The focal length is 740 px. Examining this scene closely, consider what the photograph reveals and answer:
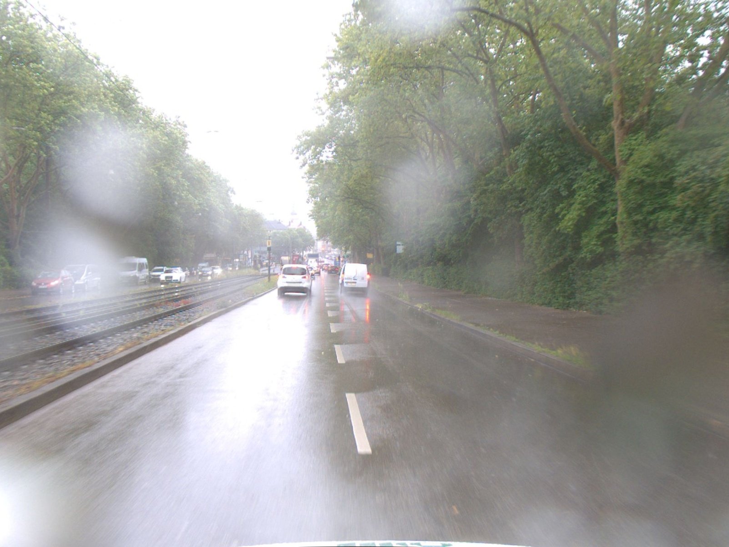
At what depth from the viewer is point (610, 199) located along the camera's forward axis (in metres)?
22.1

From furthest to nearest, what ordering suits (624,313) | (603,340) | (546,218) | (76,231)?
(76,231) → (546,218) → (624,313) → (603,340)

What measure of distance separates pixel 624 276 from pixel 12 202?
52.0 metres

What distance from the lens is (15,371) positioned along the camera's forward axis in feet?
34.2

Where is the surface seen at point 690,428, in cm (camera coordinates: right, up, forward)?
(331, -150, 752)

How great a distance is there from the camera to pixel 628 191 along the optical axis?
18263mm

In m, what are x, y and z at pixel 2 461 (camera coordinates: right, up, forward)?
(-2.91, -1.44, 5.89)

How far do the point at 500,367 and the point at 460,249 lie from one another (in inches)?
1105

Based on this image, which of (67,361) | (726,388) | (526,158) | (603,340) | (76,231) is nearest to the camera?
(726,388)

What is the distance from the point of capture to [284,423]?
7230 millimetres

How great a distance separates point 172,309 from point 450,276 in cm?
2475

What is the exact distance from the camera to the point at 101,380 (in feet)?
32.4

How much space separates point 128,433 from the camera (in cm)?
677

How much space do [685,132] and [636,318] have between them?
4.73m

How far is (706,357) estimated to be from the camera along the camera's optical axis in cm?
1168

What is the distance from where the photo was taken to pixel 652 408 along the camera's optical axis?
28.3 ft

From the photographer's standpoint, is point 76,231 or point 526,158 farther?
point 76,231

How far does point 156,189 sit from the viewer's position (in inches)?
2995

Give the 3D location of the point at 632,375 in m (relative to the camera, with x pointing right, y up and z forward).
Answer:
(3.67, -1.34, 10.12)

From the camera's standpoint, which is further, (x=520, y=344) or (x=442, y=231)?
(x=442, y=231)

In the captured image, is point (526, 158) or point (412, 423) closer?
point (412, 423)

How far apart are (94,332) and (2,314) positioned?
7.83 meters

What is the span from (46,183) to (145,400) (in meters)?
64.0
